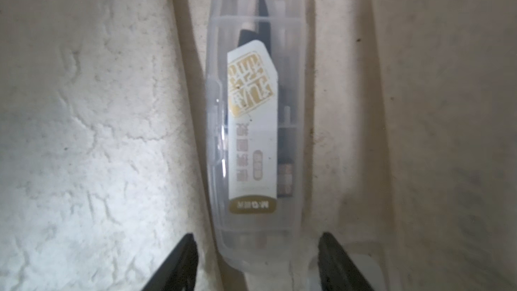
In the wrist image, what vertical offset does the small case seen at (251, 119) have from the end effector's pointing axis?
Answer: Move 4.3 centimetres up.
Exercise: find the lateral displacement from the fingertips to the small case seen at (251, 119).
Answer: Looks like 0.4 centimetres to the left.
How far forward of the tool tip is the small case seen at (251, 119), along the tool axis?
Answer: I'd say 2.5 centimetres.
